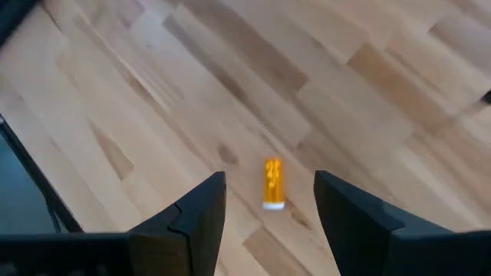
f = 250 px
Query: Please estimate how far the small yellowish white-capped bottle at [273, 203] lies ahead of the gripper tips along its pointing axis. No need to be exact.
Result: 17 centimetres
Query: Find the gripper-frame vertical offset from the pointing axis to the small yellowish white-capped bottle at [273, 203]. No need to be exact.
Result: down by 13 centimetres
